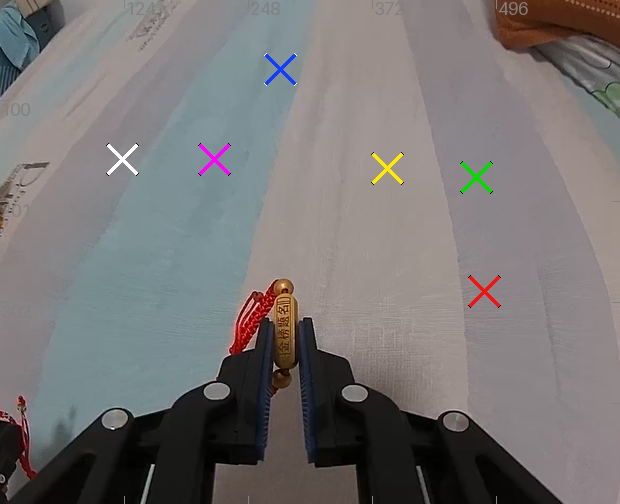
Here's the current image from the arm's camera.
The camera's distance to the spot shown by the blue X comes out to thirty-seven centimetres.
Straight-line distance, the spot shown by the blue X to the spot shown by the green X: twenty-seven centimetres.
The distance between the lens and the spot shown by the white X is thirty centimetres.
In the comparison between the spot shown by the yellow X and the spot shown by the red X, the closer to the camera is the spot shown by the red X.
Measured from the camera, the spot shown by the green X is twenty-six centimetres away.
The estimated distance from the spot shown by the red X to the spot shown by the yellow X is thirteen centimetres.
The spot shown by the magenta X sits twenty-nine centimetres from the camera.
